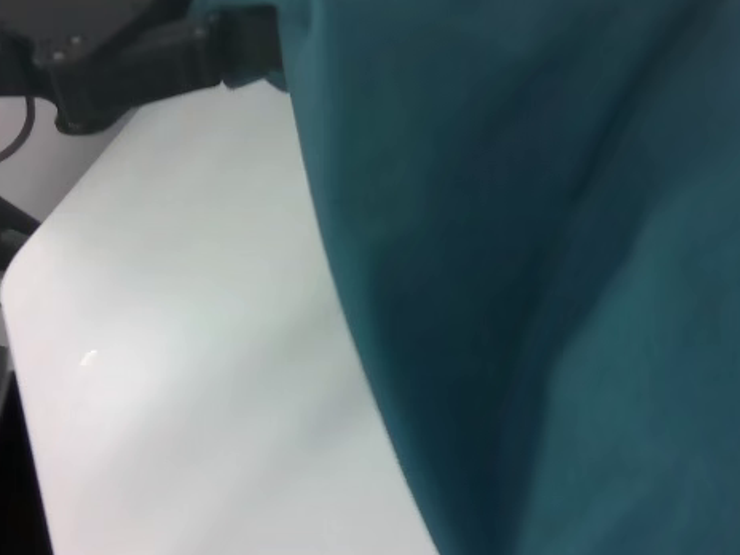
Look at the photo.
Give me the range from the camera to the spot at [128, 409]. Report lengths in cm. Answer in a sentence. The spot at [128, 409] sits 47 cm from the camera.
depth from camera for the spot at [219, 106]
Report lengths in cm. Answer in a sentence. The distance between the lens and the spot at [219, 106] is 57 cm.
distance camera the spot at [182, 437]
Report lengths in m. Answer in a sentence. The depth of the spot at [182, 437] is 0.43 m.
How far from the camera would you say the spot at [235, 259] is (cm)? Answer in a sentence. In this image, the depth of the spot at [235, 259] is roughly 47 cm.
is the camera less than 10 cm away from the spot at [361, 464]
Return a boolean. False
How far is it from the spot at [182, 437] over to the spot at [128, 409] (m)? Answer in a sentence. The segment joining the spot at [182, 437] and the spot at [128, 409] has a length of 0.05 m.
